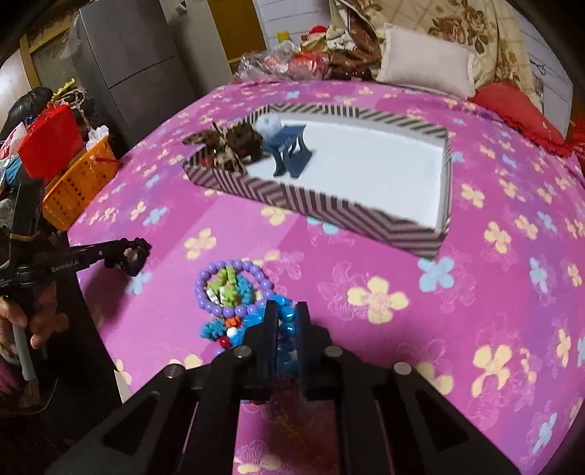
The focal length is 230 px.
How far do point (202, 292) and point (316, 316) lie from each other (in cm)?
9.7

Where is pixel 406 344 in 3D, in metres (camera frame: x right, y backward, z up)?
(0.087, -0.129, -0.066)

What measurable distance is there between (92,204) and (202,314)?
535mm

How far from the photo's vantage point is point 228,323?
0.158 metres

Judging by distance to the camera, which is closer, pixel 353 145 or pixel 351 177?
pixel 351 177

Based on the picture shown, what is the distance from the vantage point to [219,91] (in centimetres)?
69.6

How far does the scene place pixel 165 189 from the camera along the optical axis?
331 millimetres

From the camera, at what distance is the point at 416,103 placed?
358mm

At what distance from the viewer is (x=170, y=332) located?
17.4 cm

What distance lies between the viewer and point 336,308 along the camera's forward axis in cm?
15.9

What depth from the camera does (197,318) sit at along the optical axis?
178mm

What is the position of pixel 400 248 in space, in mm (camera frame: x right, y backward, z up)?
(101, -172, 1)

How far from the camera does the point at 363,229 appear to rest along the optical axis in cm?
18.3

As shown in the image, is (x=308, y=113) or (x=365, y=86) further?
(x=365, y=86)

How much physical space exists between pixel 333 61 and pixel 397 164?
0.808m

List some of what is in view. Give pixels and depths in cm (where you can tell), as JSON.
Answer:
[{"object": "purple bead bracelet", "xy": [200, 289]}, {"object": "orange basket", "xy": [79, 179]}, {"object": "blue clip", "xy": [289, 150], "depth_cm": 25.5}, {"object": "white pillow", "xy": [424, 62]}, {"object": "blue bead bracelet", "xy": [287, 320]}, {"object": "red cushion", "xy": [512, 110]}]

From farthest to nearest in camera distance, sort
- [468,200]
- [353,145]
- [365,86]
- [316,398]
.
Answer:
[365,86] → [353,145] → [468,200] → [316,398]

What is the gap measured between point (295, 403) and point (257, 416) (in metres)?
0.028
